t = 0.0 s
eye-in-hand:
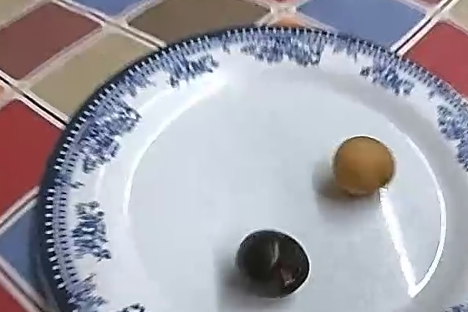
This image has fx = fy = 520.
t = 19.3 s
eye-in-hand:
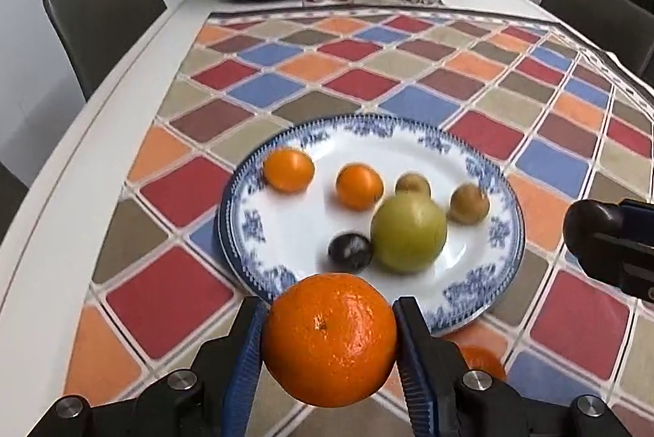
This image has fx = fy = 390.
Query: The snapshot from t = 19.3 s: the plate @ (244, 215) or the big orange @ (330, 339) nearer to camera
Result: big orange
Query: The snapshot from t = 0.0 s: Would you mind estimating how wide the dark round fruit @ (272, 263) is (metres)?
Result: 0.027
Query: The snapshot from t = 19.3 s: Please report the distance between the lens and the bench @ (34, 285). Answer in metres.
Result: 0.235
